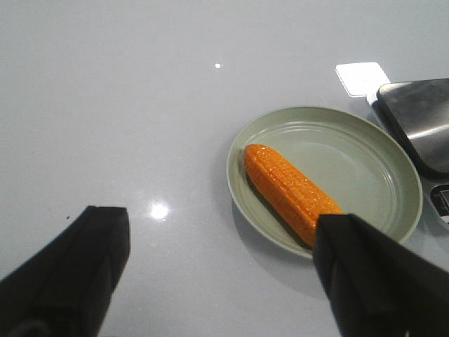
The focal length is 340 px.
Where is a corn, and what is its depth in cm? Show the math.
Pixel: (295, 196)
Endpoints: (271, 204), (302, 173)
Size in the image = sqrt((302 - 271)**2 + (204 - 173)**2) = 44 px
Real size ~ 4.3 cm
Distance from the camera = focal length * real size / size in the image = 340 * 4.3 / 44 = 33.2 cm
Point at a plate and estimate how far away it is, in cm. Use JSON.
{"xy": [356, 163], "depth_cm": 38.9}
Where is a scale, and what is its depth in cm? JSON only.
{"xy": [412, 109], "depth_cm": 40.5}
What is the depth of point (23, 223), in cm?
34.2
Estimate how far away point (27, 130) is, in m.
0.421
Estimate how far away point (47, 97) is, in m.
0.459
